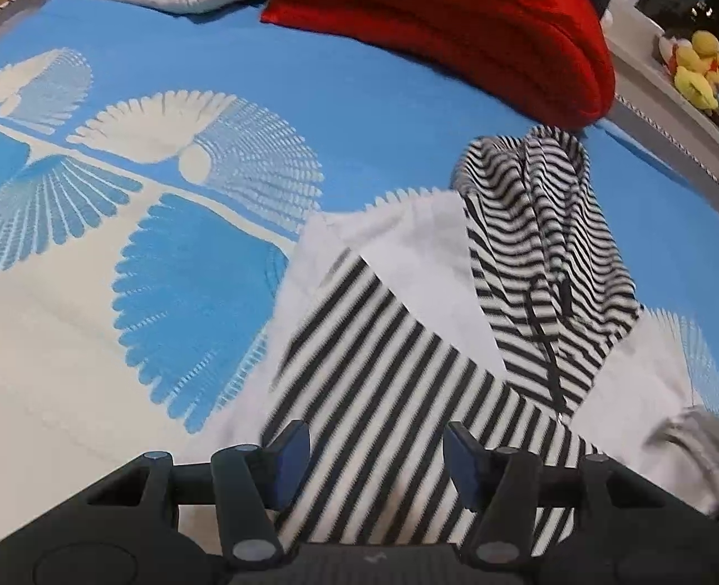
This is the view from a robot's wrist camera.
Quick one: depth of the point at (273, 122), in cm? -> 39.0 centimeters
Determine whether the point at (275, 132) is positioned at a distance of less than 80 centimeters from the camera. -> yep
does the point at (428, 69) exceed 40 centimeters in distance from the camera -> yep
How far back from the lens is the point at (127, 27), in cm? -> 44.3 centimeters
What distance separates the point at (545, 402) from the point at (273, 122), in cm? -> 36.0 centimeters
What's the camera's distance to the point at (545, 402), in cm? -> 29.0 centimeters
